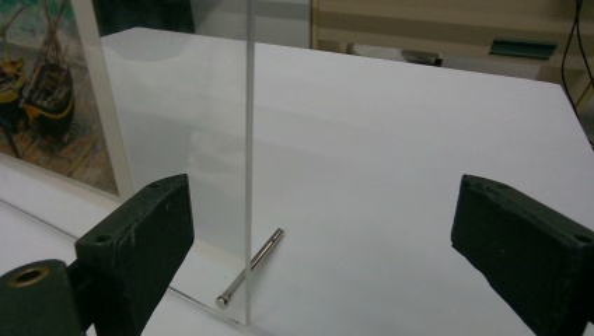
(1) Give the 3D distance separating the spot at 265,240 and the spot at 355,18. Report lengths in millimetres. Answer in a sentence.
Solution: A string stretched from the spot at 265,240 to the spot at 355,18 would measure 1438 mm.
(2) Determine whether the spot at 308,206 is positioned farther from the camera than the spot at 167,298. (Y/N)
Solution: Y
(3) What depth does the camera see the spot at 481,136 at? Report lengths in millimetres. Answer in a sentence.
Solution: The camera's distance to the spot at 481,136 comes out to 315 mm.
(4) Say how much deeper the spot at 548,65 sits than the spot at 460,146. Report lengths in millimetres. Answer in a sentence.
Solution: The camera's distance to the spot at 548,65 is greater than its distance to the spot at 460,146 by 873 mm.
